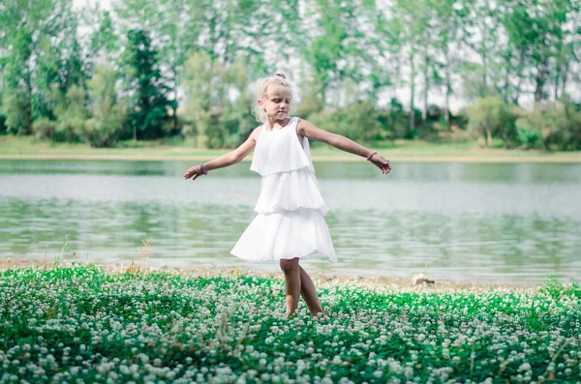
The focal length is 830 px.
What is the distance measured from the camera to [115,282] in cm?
792

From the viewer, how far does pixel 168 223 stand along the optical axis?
18391 millimetres

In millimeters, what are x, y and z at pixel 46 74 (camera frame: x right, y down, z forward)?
(-17392, -8368, 59344)

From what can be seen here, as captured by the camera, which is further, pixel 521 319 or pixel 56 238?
pixel 56 238

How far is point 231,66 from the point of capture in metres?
60.9

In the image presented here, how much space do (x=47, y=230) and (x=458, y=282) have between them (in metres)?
9.24

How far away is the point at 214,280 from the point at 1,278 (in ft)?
6.99

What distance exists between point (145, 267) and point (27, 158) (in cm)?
4797

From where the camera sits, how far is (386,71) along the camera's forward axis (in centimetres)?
6438

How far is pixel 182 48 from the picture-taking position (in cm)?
6562

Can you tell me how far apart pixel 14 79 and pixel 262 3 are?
21945 mm

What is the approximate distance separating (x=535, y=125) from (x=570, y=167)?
22.4 ft

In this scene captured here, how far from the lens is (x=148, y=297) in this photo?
6.94 meters

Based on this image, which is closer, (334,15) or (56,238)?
(56,238)

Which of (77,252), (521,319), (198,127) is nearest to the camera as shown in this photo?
(521,319)

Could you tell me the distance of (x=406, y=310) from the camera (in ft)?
22.3

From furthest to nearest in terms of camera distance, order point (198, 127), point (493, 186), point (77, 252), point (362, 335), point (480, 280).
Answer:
point (198, 127) → point (493, 186) → point (77, 252) → point (480, 280) → point (362, 335)

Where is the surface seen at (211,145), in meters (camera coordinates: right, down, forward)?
(-5.49, -3.23, 57.81)

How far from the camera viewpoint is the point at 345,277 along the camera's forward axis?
11.0 m

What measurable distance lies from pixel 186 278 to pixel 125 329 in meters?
3.56

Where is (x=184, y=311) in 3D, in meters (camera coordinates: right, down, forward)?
(-0.80, 0.91, 6.30)

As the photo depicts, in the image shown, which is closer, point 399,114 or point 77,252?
point 77,252

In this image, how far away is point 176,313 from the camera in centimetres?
600
